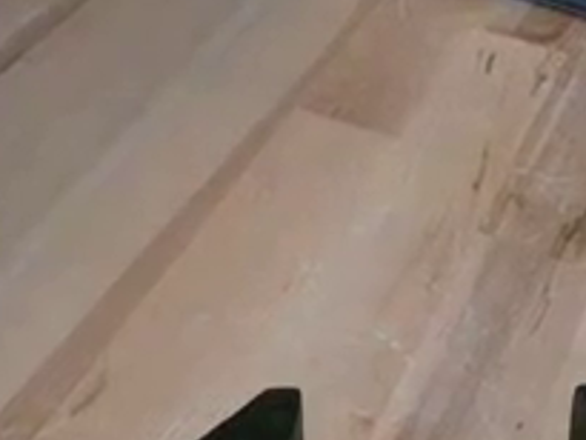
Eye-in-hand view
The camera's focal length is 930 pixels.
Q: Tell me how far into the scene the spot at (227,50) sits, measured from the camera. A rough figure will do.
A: That's 40 centimeters.
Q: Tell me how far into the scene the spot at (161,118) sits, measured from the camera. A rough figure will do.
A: That's 37 centimeters.
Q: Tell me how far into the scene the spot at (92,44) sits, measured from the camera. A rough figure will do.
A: That's 40 centimeters.
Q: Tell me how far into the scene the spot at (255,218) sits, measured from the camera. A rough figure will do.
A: That's 33 centimeters.
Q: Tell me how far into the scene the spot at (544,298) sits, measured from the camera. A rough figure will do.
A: That's 30 centimeters.
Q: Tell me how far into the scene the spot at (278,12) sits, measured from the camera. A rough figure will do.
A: That's 42 centimeters.
